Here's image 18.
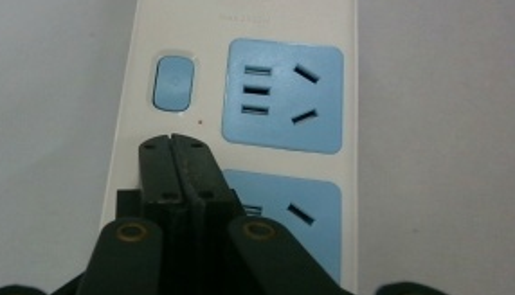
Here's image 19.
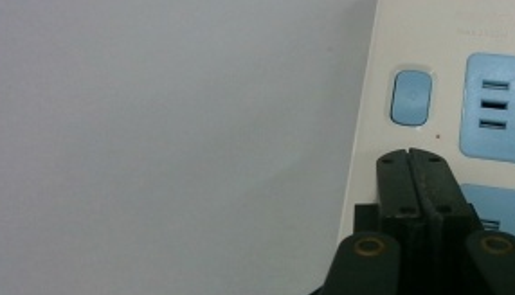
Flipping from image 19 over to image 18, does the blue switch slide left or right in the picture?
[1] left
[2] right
1
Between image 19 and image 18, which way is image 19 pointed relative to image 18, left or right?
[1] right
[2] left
2
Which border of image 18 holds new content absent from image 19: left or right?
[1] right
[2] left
1
